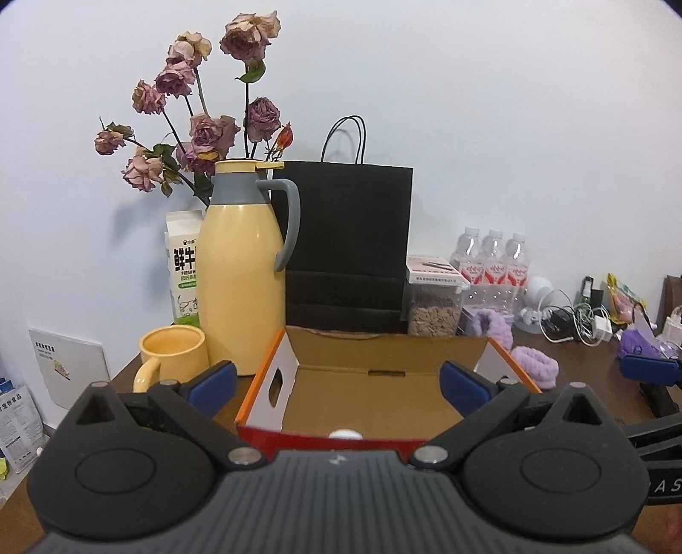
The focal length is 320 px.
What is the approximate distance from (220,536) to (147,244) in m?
0.788

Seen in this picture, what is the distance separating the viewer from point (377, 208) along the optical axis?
0.544m

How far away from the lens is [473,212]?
65.3 centimetres

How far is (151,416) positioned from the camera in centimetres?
7.9

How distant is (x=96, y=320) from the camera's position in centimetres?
72.3

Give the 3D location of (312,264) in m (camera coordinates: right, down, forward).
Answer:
(-0.050, -0.037, 0.577)

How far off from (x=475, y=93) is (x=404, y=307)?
0.507 m

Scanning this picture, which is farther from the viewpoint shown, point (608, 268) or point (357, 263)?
point (608, 268)

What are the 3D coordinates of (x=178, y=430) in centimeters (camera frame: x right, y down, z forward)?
(-4.2, 3.8, 6.9)

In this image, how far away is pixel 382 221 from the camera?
549 mm

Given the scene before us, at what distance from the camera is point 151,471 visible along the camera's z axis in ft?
0.153

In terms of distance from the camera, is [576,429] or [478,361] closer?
[576,429]

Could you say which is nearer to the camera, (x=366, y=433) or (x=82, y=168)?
(x=366, y=433)

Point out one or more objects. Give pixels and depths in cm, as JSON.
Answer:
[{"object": "milk carton", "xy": [184, 264], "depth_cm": 50.5}, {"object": "open box", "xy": [375, 384], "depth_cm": 45.3}, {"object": "desk", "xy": [597, 375], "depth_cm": 44.9}]

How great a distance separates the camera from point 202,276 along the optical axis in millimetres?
420

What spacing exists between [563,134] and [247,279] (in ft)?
2.629

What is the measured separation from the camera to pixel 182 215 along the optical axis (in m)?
0.512

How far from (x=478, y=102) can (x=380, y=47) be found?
248mm
